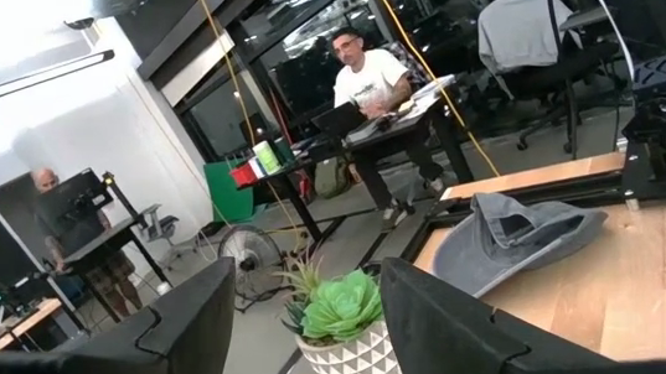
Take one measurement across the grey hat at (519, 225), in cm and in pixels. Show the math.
Real span ≈ 21.0 cm
Edge pixels: (433, 266), (566, 204)
Span in pixels = √((566 - 433)² + (266 - 204)²) = 147 px
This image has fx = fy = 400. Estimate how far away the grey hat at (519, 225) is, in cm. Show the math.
Depth = focal length · real span / span in pixels = 400 · 21.0 / 147 = 57.1 cm
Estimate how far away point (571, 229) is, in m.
0.541
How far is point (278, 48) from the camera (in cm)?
383.7
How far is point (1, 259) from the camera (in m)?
3.070
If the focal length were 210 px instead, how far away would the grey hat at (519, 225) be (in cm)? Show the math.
Depth = focal length · real span / span in pixels = 210 · 21.0 / 147 = 30.0 cm
